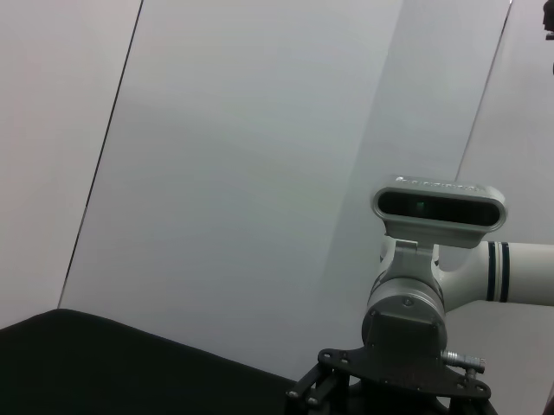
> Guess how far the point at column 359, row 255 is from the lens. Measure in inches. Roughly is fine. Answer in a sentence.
The camera's distance to the point at column 359, row 255 comes out to 33 inches.
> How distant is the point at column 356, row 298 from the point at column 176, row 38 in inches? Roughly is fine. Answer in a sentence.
The segment joining the point at column 176, row 38 and the point at column 356, row 298 has a length of 19 inches.
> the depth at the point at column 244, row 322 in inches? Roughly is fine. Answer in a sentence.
From the lens, the point at column 244, row 322 is about 32 inches away.
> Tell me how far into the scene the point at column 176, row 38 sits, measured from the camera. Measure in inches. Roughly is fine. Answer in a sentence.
Seen from the camera, the point at column 176, row 38 lies at a depth of 32 inches.
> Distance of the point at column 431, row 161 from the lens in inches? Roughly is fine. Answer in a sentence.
The estimated depth of the point at column 431, row 161 from the camera is 33 inches.
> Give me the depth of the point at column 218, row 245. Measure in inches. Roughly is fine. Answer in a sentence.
The depth at the point at column 218, row 245 is 32 inches.
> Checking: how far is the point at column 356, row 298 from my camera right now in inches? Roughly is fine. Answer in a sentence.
In this image, the depth of the point at column 356, row 298 is roughly 33 inches.
